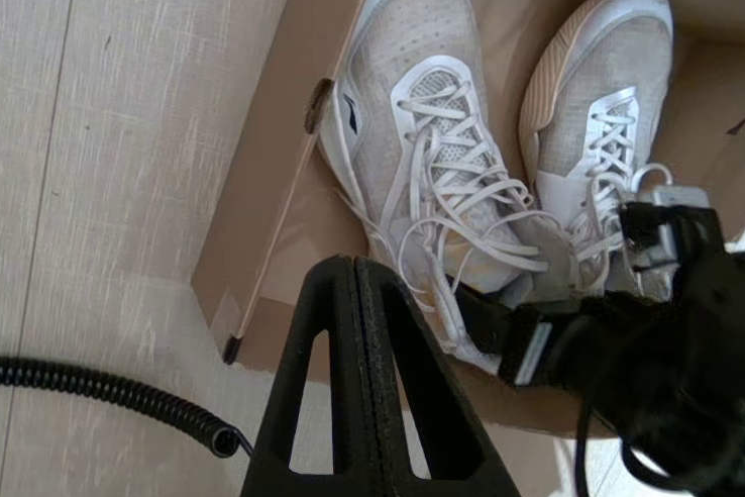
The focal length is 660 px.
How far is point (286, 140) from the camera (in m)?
0.384
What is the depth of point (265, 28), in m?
0.451
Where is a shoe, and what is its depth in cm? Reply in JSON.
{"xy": [598, 87], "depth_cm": 45.5}
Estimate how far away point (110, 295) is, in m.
0.494
